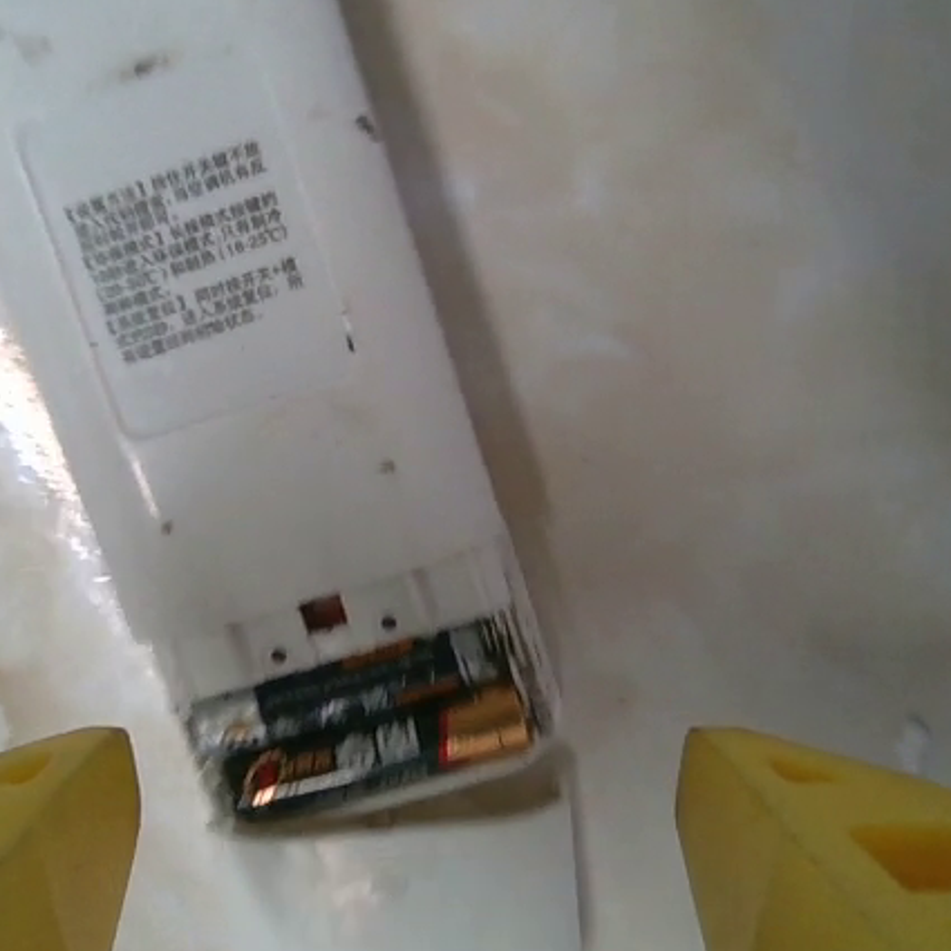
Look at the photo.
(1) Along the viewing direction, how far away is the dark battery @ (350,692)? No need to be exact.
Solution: The camera is 12 cm from the dark battery @ (350,692).
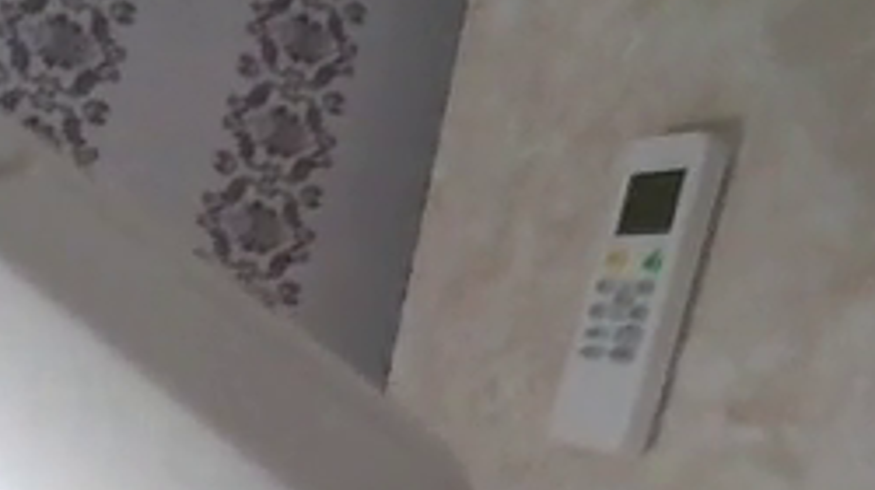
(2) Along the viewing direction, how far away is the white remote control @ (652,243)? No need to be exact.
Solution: The camera is 55 cm from the white remote control @ (652,243).
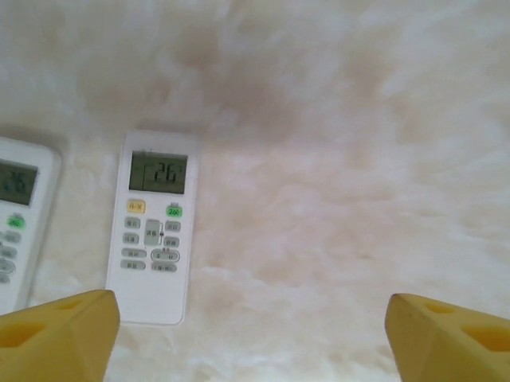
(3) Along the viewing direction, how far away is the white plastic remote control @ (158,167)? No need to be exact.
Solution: The camera is 22 cm from the white plastic remote control @ (158,167).
